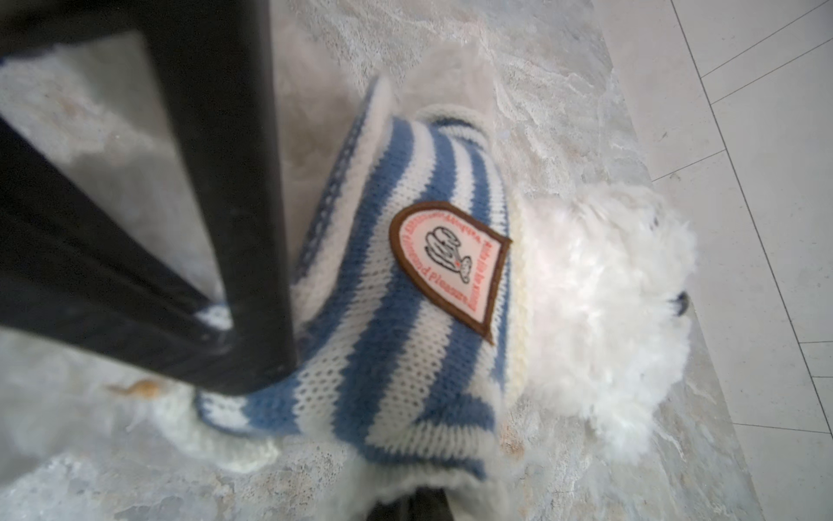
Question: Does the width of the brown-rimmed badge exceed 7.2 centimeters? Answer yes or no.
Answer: No.

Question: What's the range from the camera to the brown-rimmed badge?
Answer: Approx. 8.7 centimeters.

